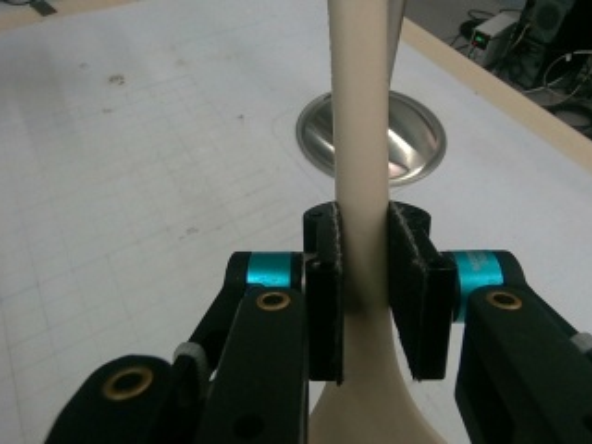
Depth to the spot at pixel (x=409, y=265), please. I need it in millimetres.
84 millimeters.
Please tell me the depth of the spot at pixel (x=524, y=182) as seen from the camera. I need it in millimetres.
350 millimeters.
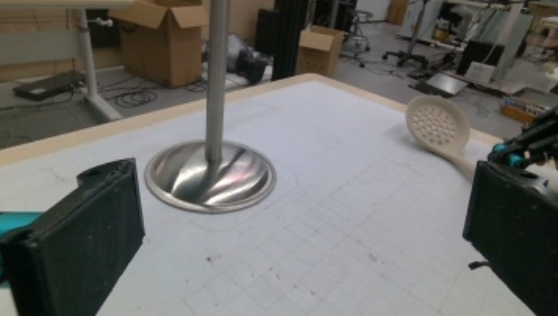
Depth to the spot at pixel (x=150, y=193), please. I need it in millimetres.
345 millimeters.
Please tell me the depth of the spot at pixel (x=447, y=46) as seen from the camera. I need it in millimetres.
3870 millimeters.
